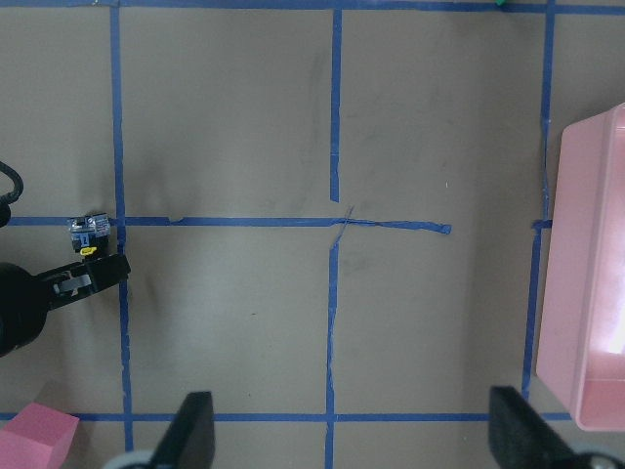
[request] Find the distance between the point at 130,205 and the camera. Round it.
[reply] Estimated at 52 cm.
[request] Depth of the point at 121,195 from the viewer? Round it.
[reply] Depth: 52 cm.
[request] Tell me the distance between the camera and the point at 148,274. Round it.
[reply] Maybe 53 cm.
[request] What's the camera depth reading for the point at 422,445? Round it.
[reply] It's roughly 56 cm from the lens.
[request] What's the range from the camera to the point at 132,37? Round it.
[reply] Looks like 50 cm.
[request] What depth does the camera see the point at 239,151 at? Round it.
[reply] Around 51 cm.
